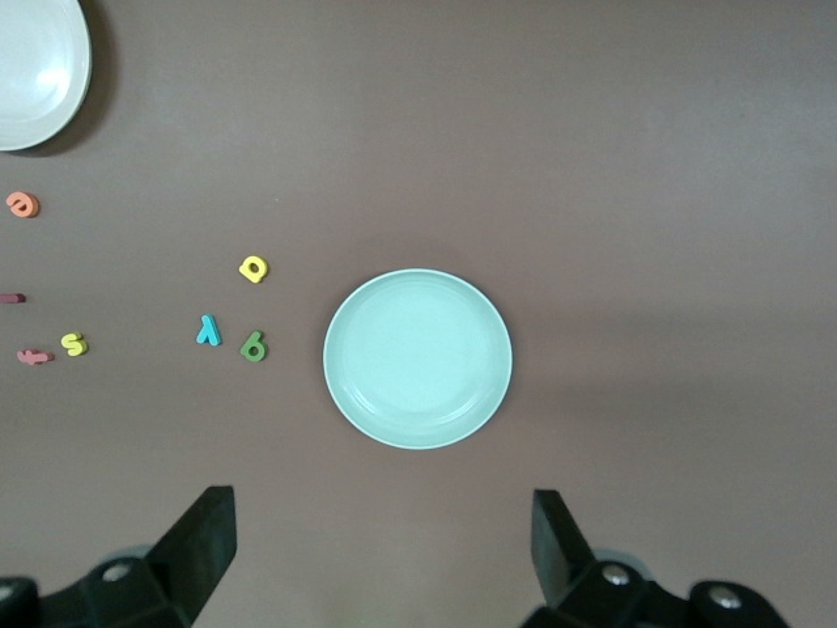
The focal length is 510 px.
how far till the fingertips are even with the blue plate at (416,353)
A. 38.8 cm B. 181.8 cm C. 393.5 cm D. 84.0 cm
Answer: A.
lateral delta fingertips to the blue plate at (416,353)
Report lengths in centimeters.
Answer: 0.9 cm right
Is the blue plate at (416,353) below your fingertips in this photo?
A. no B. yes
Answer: A.
